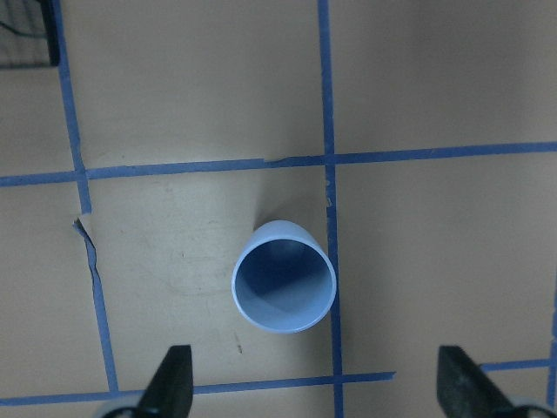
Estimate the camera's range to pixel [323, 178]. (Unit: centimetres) 39.6
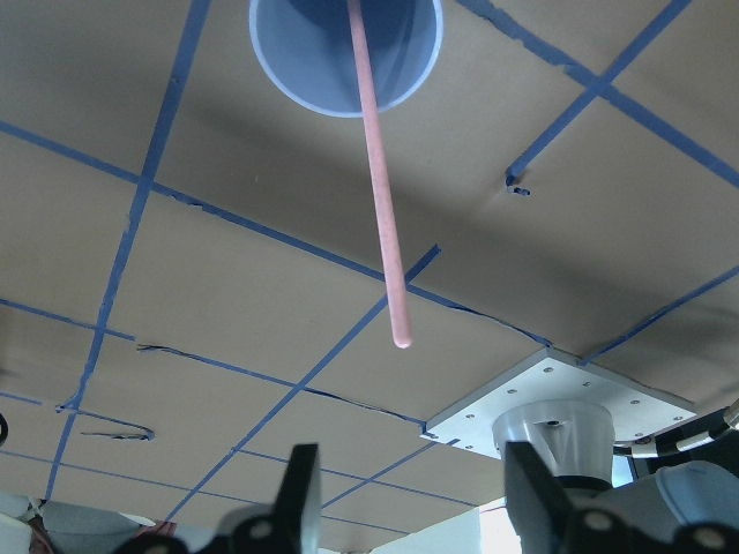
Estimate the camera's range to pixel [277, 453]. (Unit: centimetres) 83.6
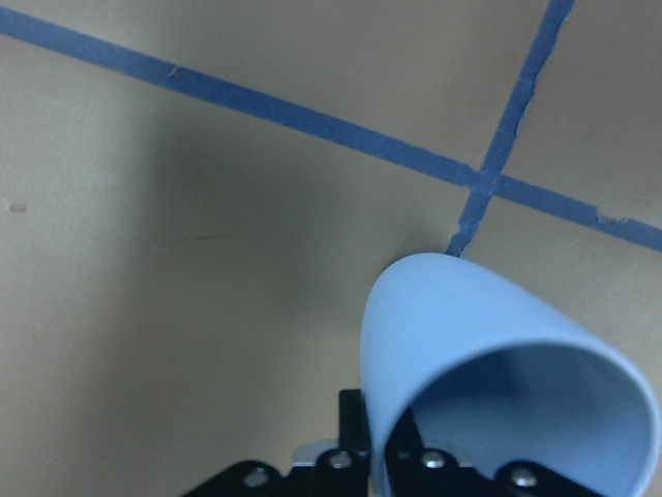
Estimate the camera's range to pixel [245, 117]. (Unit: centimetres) 19.8
